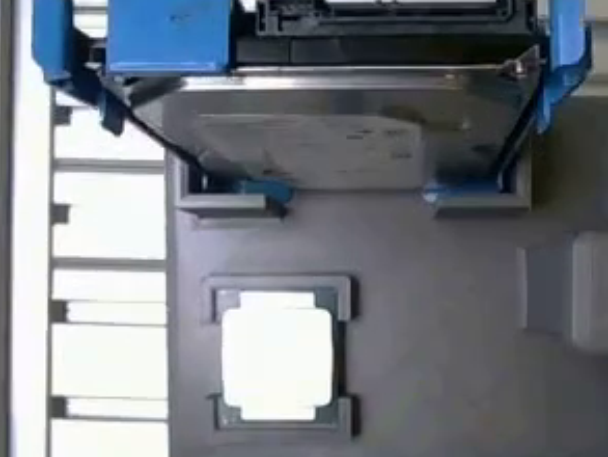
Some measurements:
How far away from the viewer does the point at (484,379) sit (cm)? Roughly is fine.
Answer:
31
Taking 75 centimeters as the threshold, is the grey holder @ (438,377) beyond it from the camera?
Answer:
no
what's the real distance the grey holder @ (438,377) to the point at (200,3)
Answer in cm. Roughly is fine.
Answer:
19
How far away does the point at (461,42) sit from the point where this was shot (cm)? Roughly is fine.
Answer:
18
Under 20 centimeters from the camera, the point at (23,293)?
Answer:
no
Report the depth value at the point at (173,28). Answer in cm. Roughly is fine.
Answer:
18
